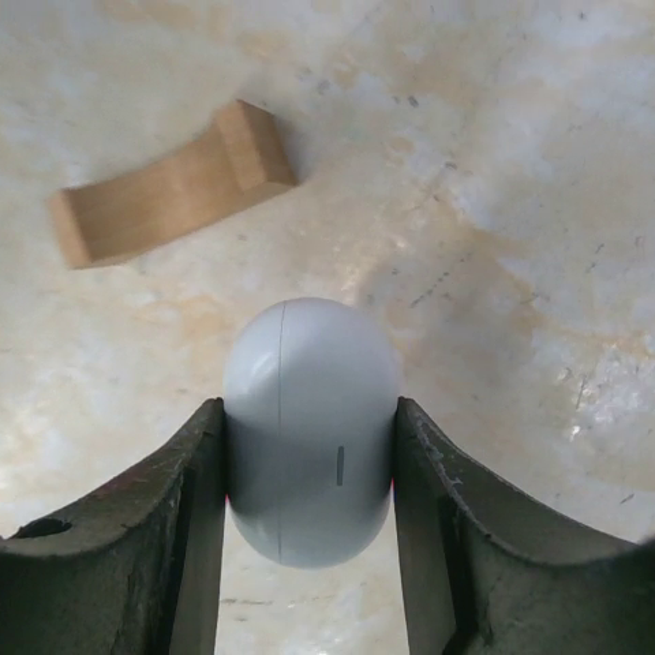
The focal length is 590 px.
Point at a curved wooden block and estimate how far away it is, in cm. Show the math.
Location: (124, 214)
Edges: (58, 234), (279, 137)
Size in the image = √((279 - 58)² + (234 - 137)²) = 241 px
Physical size ≈ 7.7 cm
Distance = focal length × physical size / size in the image = 590 × 7.7 / 241 = 18.9 cm
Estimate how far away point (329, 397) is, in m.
0.123
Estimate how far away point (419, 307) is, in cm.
18.5
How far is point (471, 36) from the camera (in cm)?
16.6
